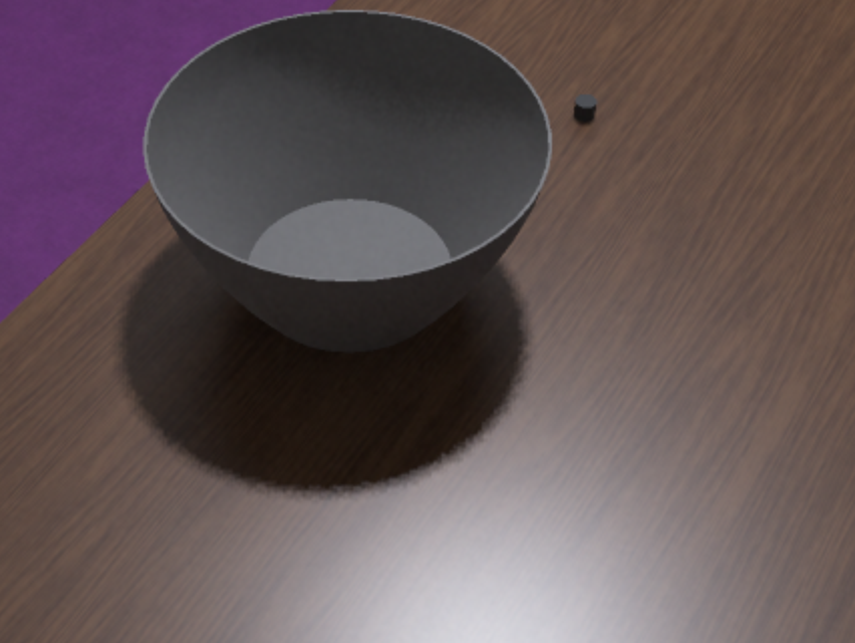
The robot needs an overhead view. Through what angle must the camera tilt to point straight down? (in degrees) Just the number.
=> 42
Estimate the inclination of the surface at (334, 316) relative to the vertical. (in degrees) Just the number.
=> 22
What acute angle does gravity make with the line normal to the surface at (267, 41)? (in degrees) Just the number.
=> 78
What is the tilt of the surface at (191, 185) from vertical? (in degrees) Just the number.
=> 25
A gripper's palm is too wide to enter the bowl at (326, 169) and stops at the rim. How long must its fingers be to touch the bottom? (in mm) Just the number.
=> 121
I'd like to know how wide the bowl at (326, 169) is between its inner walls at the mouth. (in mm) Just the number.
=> 246
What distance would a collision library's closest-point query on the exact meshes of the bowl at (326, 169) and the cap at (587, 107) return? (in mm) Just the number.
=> 138
